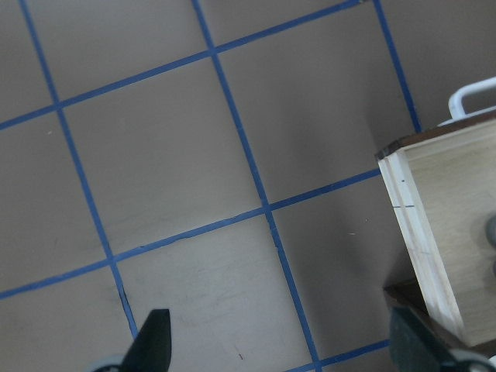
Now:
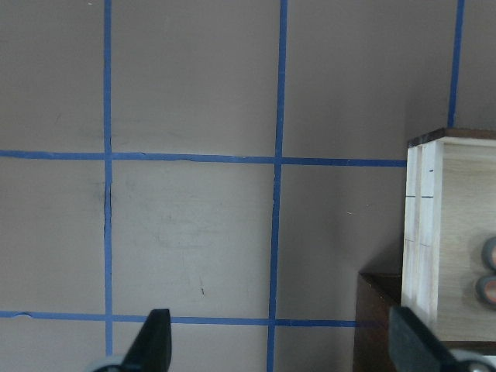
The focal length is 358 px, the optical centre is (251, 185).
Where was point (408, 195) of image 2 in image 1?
[395, 206]
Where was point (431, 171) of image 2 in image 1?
[403, 181]
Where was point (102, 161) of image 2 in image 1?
[108, 267]
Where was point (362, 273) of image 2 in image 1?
[386, 288]
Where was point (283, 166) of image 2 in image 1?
[273, 212]
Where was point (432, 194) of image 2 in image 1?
[413, 203]
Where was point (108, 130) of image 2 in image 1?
[104, 236]
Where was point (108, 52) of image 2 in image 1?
[80, 167]
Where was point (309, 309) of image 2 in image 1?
[349, 339]
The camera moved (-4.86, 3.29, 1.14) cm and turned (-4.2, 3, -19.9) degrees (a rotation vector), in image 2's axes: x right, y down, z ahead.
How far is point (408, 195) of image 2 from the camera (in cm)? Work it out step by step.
In image 1: (395, 206)
Lens distortion: small
Without the rotation = (395, 206) rotated by (4.2, -3, 19.9) degrees = (362, 223)
Parallax in x = 362 - 408 = -46 px
Pixels from centre = 362 - 251 = 111 px
Depth = (focal length * move right - pixels from centre * move ahead) / parallax = (358 * (-4.86) - 111 * 1.14) / (-46) = (-1739.88 - 126.54) / (-46) = -1866.42 / (-46) = 40.6 cm
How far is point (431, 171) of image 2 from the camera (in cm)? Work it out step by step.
In image 1: (403, 181)
Lens distortion: small
Without the rotation = (403, 181) rotated by (4.2, -3, 19.9) degrees = (378, 203)
Parallax in x = 378 - 431 = -53 px
Pixels from centre = 378 - 251 = 127 px
Depth = (focal length * move right - pixels from centre * move ahead) / parallax = (358 * (-4.86) - 127 * 1.14) / (-53) = (-1739.88 - 144.78) / (-53) = -1884.66 / (-53) = 35.6 cm
